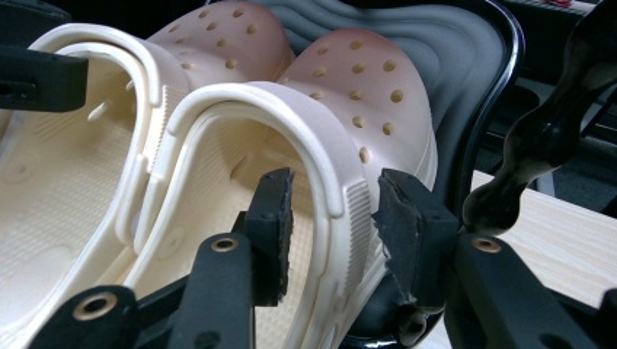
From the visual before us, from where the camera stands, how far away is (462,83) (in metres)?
0.247

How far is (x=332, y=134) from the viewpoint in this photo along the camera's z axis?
95mm

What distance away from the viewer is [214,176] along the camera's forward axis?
0.493ft

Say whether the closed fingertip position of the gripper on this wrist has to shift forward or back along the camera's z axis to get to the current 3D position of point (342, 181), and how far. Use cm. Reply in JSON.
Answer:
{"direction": "back", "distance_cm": 2.3}

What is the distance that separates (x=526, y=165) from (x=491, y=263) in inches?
1.66

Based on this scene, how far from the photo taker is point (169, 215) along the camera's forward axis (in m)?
0.134

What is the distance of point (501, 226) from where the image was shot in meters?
0.103

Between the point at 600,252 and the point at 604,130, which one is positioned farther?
the point at 604,130

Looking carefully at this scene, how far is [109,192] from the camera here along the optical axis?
0.172 meters

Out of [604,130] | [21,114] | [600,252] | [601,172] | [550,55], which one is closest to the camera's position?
[21,114]

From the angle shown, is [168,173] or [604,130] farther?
[604,130]

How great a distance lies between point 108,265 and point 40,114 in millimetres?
88

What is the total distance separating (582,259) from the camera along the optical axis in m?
0.358

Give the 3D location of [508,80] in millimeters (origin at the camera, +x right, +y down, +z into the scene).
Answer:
(152, -72, 237)

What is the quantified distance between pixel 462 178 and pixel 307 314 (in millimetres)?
145

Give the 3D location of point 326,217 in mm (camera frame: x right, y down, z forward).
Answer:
(6, 12, 90)

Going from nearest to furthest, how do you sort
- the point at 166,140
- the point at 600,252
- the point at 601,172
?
1. the point at 166,140
2. the point at 600,252
3. the point at 601,172

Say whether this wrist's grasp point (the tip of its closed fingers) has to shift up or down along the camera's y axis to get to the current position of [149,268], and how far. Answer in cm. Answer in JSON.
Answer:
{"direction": "down", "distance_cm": 3.0}

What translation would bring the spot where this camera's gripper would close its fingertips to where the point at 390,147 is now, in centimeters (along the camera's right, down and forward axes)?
(3.4, -2.2, 4.9)

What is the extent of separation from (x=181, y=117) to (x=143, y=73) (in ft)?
0.104

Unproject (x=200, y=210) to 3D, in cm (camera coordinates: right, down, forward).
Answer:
(-5.2, 1.7, 15.2)

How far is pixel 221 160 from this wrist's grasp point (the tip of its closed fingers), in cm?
6.3

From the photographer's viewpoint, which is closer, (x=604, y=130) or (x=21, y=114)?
(x=21, y=114)

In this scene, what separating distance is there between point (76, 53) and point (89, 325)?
13.2cm

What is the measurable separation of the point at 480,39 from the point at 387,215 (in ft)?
0.759

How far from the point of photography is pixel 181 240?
143 mm

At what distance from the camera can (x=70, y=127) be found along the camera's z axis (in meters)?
0.170
